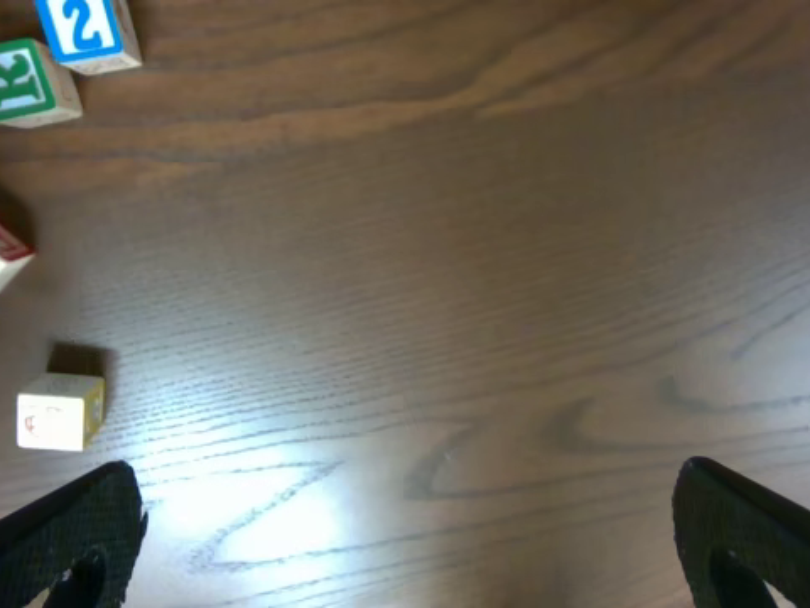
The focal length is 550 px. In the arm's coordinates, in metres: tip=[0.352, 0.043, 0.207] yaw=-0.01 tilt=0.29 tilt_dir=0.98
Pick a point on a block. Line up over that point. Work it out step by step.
Block: at (26, 92)
Where the gripper would land: (336, 292)
Offset right in the image ≈ -0.134 m
Offset up in the image ≈ 0.098 m
Image right, in the arm's axes = (cos(yaw), sin(yaw)) = (cos(-0.01), sin(-0.01)) = (1.000, -0.010)
Image up, in the arm's axes = (-sin(yaw), cos(yaw)) = (0.010, 1.000)
Move = offset right × image right + offset up × image up = -0.134 × (1.000, -0.010) + 0.098 × (0.010, 1.000) = (-0.133, 0.099) m
Goal = tip + move = (0.352, 0.043) + (-0.133, 0.099) = (0.219, 0.142) m
Length of the move = √((-0.133)² + 0.099²) = 0.166 m
Lined up to begin with (within 0.02 m)? 0.166 ≥ 0.02, so no
